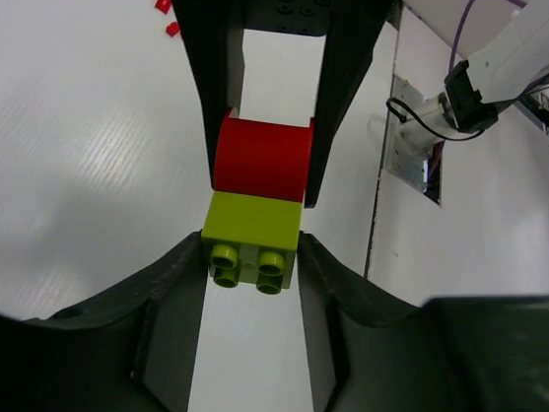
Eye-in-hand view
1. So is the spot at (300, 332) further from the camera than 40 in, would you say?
nope
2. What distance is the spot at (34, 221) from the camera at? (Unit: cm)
31.3 cm
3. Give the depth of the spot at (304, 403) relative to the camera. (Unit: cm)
39.7 cm
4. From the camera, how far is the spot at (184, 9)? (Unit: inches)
4.7 in
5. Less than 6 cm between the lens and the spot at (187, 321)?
nope
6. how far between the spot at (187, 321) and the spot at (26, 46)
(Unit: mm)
356 mm
